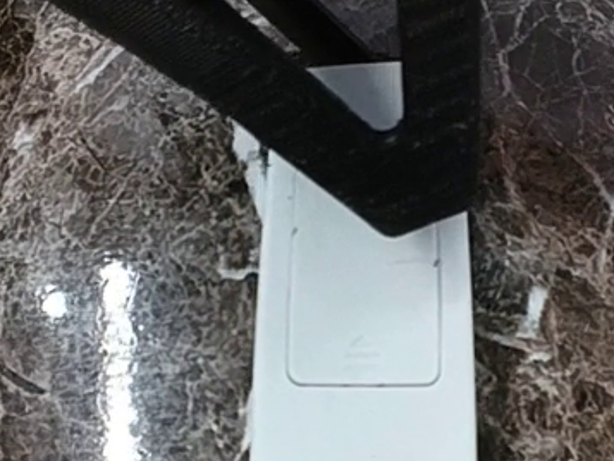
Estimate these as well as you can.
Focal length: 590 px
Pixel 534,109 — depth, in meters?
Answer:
About 0.131 m.
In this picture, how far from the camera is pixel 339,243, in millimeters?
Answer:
About 99 mm.
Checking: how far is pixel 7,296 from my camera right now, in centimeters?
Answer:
About 13.0 cm.
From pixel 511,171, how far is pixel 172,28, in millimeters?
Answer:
About 85 mm.
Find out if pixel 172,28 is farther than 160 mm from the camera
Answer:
No.
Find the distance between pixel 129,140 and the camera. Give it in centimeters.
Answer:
About 14.3 cm.
